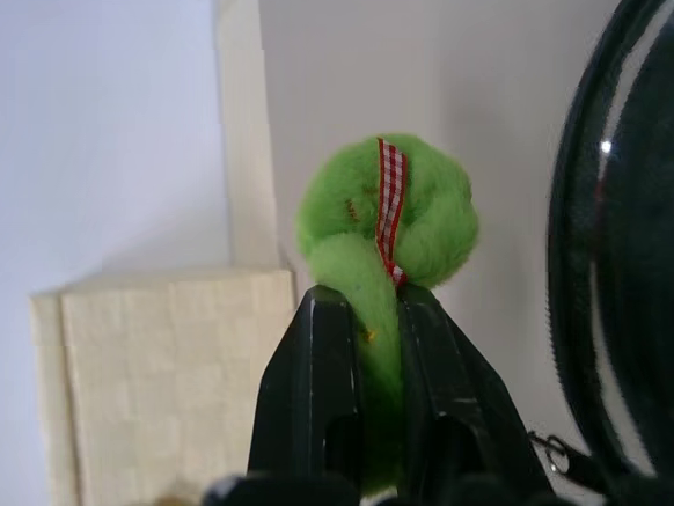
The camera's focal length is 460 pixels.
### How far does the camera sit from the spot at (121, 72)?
Approximately 0.596 metres

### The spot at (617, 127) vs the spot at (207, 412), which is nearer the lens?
The spot at (617, 127)

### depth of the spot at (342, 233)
Approximately 0.097 metres

